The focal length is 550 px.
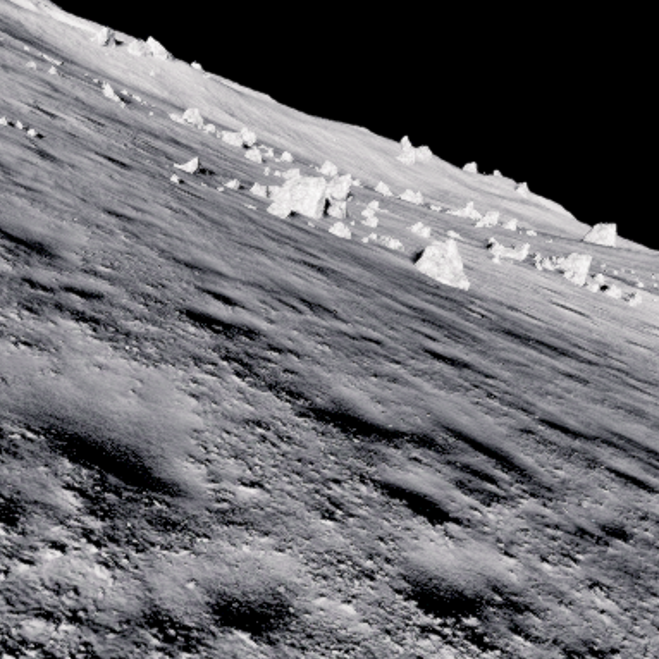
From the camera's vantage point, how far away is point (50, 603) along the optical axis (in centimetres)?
231

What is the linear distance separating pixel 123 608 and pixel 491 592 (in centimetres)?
240

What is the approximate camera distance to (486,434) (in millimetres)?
6401

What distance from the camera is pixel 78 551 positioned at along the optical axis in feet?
8.61

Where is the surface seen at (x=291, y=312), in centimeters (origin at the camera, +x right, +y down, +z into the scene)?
(-55, -22, 800)

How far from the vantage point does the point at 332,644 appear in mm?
2682

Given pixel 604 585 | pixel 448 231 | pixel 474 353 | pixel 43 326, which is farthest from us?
pixel 448 231

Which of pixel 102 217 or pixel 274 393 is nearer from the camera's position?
pixel 274 393

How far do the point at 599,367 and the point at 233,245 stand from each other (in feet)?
30.8

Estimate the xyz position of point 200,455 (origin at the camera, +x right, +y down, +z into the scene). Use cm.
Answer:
(-91, 89, 379)

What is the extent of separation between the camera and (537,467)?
607 centimetres

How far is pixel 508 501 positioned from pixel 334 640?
110 inches

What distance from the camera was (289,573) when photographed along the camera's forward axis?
120 inches

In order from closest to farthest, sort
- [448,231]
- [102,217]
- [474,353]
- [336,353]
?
[336,353] < [102,217] < [474,353] < [448,231]

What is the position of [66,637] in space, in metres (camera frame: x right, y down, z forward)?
(-1.10, 1.29, 2.19)

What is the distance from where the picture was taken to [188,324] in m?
6.01

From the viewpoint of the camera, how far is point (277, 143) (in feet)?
252

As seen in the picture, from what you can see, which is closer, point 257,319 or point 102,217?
point 257,319

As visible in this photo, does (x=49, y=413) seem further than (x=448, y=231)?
No

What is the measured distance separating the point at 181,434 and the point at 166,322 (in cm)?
214

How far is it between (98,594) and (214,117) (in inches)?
3003

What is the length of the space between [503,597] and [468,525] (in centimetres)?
75

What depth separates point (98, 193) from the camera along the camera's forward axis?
1029 cm
